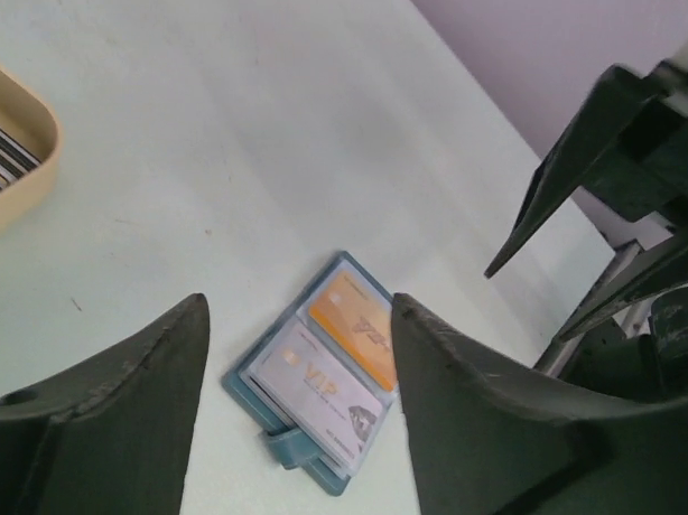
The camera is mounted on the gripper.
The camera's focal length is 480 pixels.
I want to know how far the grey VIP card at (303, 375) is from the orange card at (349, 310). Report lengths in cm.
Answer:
That's roughly 6.8 cm.
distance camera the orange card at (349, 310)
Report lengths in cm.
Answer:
About 36.2 cm from the camera.
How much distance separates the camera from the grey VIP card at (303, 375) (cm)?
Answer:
31.6 cm or so.
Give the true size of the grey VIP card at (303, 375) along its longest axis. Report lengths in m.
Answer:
Probably 0.093 m.
